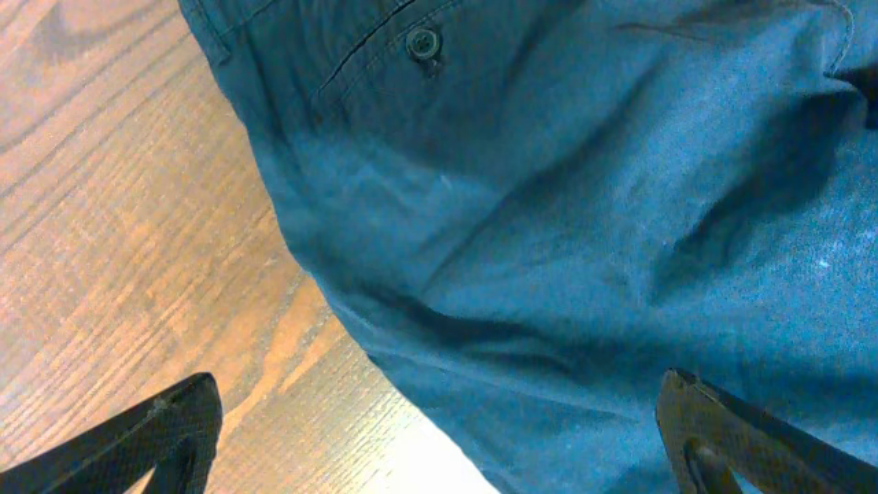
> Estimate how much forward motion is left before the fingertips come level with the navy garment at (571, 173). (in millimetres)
106 mm
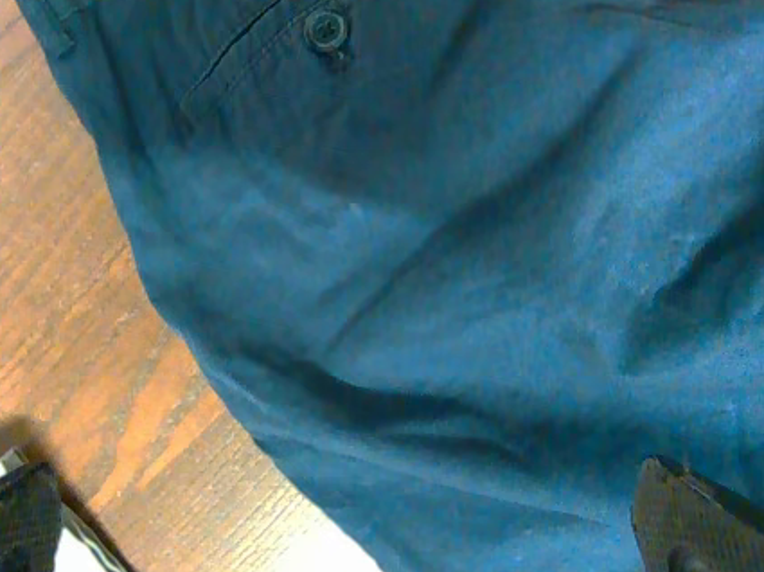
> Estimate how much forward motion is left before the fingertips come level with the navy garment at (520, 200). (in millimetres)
106 mm
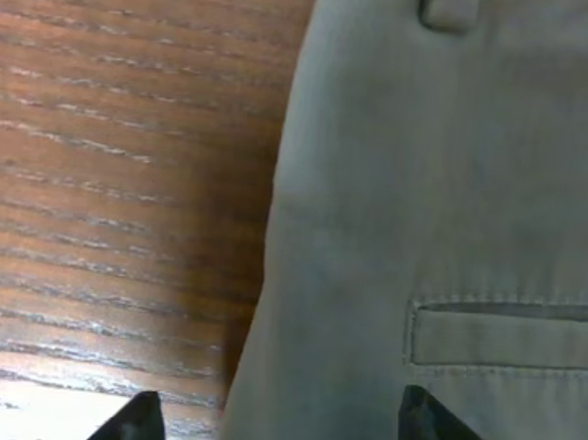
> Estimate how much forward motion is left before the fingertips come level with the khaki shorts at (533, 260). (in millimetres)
34 mm
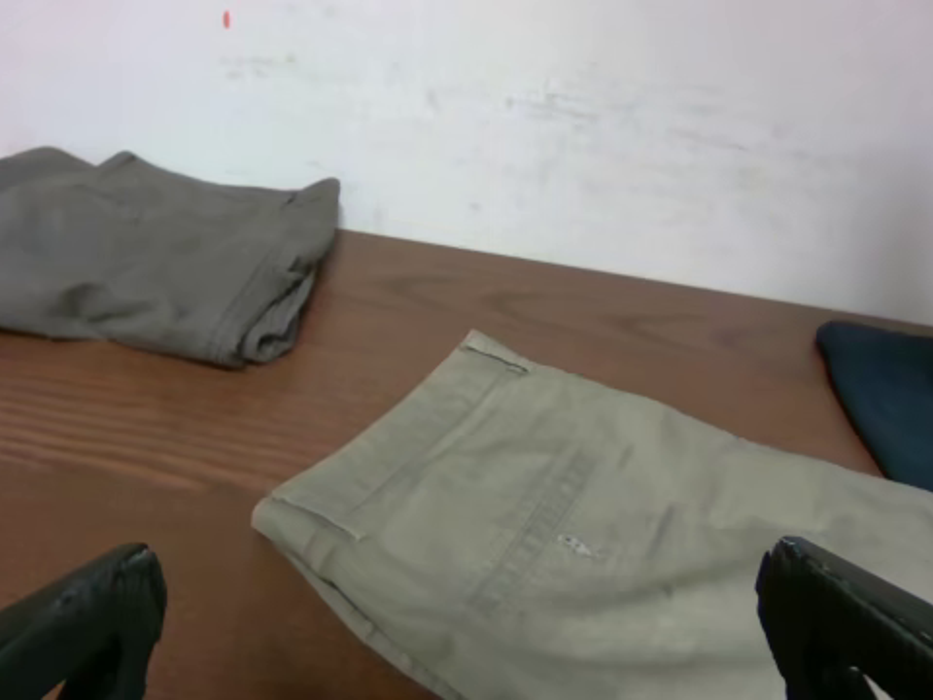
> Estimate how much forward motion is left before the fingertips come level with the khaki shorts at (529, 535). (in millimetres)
175 mm
